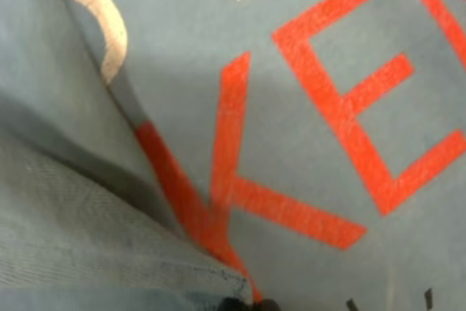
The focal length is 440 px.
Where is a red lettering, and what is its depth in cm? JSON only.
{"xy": [339, 108], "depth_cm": 11.7}
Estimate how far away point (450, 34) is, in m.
0.122
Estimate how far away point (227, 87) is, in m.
0.113
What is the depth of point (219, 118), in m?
0.112
